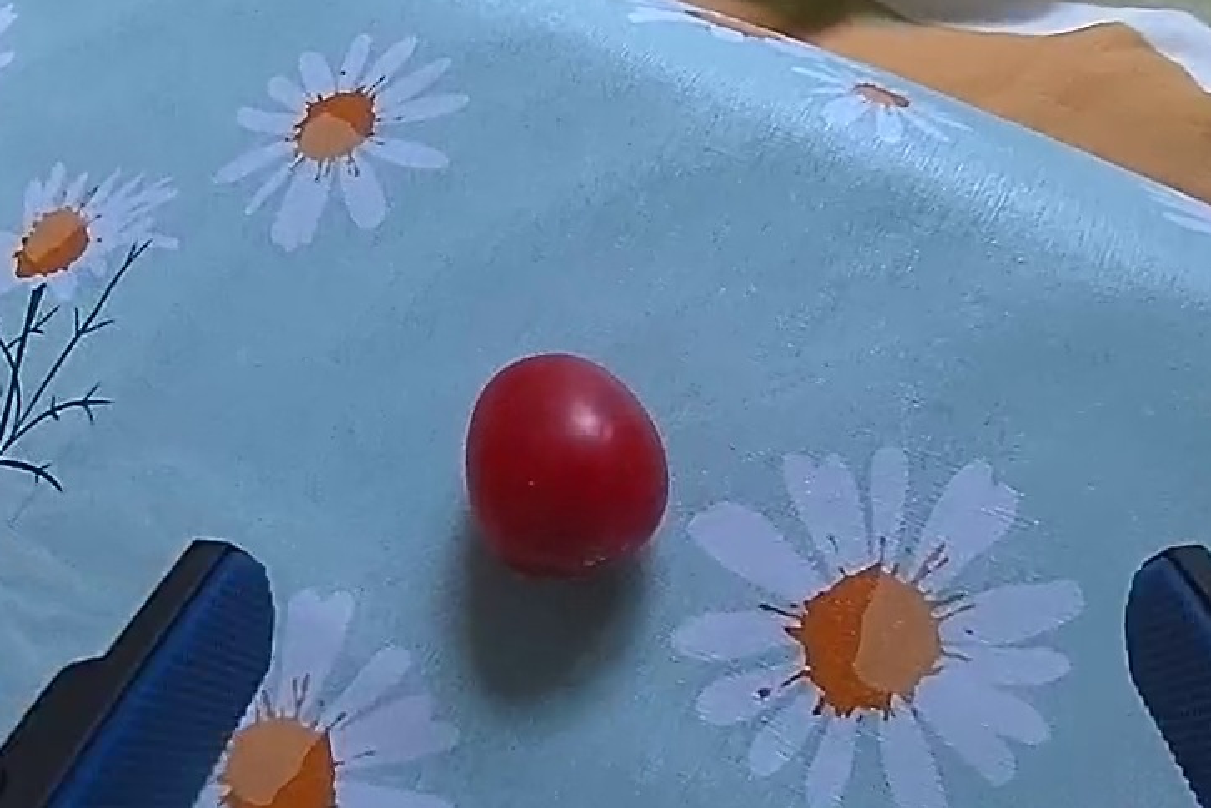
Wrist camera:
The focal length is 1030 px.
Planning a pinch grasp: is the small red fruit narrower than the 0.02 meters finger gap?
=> No
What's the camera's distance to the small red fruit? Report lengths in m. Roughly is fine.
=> Approx. 0.14 meters
